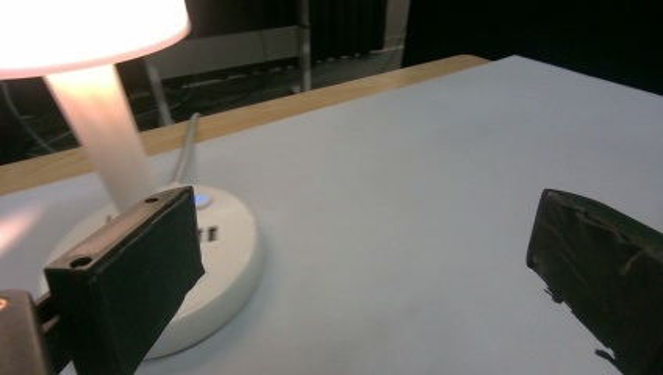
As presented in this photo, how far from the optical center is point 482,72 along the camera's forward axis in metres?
0.53

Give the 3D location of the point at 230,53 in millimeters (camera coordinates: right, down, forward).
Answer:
(-472, -626, 1580)

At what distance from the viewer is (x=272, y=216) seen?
0.859ft

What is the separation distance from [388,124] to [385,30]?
7.462ft

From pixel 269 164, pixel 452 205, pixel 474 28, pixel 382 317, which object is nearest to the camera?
pixel 382 317

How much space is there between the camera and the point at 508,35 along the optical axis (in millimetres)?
962

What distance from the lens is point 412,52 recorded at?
1388 mm

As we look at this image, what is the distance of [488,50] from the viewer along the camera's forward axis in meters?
1.04

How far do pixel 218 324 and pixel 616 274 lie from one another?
0.17 metres

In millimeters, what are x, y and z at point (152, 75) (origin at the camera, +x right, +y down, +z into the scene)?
(-789, -494, 1485)

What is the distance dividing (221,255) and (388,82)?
0.41 meters

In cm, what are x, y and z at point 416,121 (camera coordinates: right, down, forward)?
(9.8, -7.7, 39.1)

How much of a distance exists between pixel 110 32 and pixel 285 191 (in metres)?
0.18

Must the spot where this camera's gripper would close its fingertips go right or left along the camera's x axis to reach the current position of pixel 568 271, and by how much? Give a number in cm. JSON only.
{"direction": "right", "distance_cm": 4.3}

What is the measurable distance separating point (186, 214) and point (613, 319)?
9.3 cm

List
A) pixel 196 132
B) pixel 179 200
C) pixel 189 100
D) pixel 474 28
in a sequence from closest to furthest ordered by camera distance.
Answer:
pixel 179 200 → pixel 196 132 → pixel 474 28 → pixel 189 100

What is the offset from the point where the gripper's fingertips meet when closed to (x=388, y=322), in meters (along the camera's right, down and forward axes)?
(0.023, 0.070, 0.080)

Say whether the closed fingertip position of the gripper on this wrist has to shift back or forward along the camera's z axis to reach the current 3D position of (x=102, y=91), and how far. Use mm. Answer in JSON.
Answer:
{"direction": "forward", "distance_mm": 23}

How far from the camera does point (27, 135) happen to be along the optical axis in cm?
138.0

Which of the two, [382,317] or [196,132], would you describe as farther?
[196,132]

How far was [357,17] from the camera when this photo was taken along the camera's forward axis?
2170 mm

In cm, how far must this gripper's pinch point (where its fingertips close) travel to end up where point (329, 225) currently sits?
14.3

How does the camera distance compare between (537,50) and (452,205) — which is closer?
(452,205)

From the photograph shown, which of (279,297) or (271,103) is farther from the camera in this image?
(271,103)

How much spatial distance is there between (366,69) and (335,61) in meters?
0.26

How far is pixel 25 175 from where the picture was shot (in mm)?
331

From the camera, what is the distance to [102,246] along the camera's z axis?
0.200 ft
